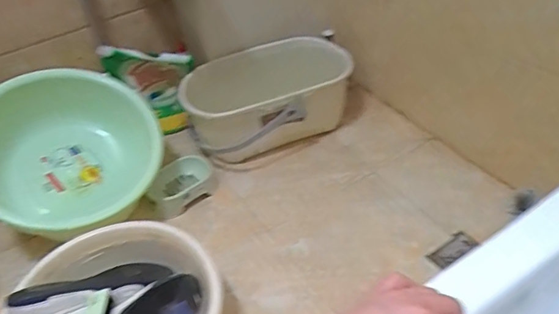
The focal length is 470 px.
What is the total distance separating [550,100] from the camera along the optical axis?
836 millimetres

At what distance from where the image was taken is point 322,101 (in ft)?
3.525

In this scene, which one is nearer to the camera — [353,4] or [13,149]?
[13,149]

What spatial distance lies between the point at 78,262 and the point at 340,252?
49.7 centimetres

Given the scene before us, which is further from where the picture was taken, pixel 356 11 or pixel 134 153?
pixel 356 11

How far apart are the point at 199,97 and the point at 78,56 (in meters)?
0.324

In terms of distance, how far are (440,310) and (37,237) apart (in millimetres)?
927

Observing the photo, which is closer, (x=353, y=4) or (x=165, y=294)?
(x=165, y=294)

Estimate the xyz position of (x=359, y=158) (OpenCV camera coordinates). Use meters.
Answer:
(0.188, 0.004, 1.113)

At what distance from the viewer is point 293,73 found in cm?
112.9

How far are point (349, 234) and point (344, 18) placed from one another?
671 millimetres

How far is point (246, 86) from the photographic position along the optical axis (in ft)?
3.827

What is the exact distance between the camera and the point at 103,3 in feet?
3.488

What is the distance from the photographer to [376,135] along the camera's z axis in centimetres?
115.7

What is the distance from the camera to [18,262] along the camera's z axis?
100.1 cm

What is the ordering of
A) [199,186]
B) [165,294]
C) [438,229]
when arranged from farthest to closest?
[199,186] > [438,229] > [165,294]

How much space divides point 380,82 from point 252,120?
0.381 meters

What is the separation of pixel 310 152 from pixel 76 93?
0.547m

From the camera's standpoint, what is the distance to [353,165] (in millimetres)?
1104

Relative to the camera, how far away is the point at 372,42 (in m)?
1.198

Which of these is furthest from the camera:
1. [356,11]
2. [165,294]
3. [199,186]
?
[356,11]

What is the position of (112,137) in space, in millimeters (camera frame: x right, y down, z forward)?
(-389, -46, 1102)

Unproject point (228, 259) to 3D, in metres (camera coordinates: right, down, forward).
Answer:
(-0.102, 0.205, 0.950)
